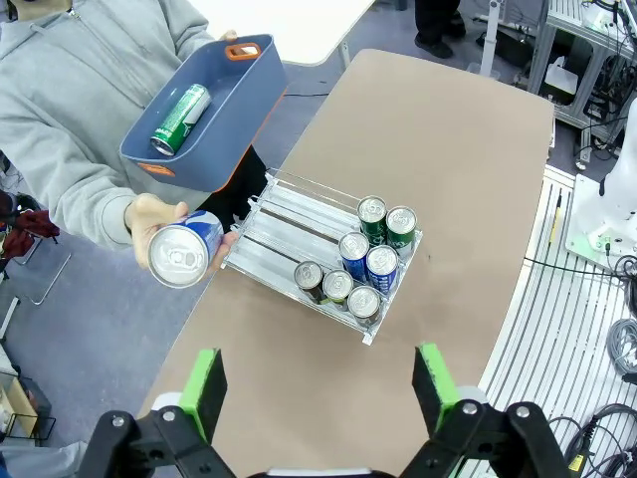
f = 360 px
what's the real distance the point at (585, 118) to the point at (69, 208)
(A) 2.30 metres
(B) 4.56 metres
A

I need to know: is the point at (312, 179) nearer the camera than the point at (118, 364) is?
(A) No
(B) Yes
B

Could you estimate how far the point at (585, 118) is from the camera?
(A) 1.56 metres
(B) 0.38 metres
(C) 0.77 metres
A

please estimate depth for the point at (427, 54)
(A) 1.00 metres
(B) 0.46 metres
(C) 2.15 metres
C

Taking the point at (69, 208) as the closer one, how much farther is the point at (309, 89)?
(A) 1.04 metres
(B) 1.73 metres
B

